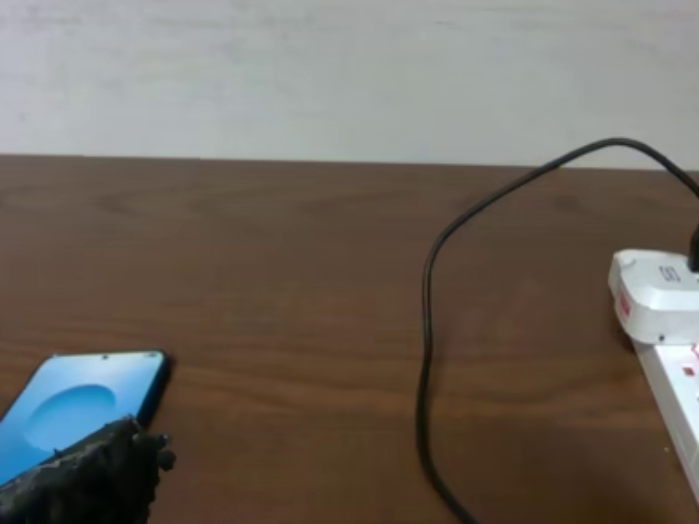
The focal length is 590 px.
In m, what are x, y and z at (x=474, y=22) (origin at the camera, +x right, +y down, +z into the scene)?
(0.115, -0.221, 0.529)

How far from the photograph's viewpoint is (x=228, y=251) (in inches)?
19.02

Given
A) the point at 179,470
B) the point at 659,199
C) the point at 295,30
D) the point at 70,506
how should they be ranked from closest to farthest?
the point at 70,506 → the point at 179,470 → the point at 659,199 → the point at 295,30

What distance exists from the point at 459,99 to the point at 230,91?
8.96 inches

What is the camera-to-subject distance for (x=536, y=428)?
0.30 meters

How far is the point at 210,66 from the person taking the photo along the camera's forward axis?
0.59 meters

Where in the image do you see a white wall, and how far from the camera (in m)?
(395, 33), 0.546 m

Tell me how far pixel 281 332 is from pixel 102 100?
0.38 m

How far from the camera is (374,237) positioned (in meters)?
0.48

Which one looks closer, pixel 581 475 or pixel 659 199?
pixel 581 475

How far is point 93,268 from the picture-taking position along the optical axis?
0.47 meters

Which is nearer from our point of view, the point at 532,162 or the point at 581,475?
the point at 581,475

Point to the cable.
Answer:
(423, 415)

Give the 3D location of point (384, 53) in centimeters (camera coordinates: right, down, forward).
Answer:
(3.5, -19.8, 55.7)

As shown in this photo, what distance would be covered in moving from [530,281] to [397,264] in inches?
3.95

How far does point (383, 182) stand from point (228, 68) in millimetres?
188

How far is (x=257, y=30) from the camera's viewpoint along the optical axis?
1.856ft

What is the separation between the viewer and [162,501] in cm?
29.4

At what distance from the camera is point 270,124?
61.5cm
